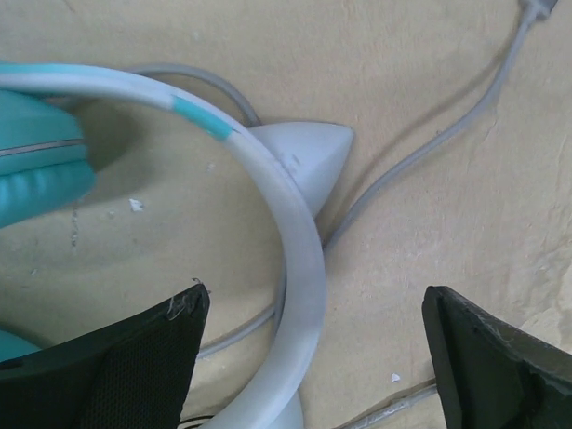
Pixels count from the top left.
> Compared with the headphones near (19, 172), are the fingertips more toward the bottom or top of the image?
bottom
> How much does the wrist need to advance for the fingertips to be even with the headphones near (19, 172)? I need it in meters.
0.009
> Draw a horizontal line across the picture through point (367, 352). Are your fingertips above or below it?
above
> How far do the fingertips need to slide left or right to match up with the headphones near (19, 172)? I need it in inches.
left 3.5
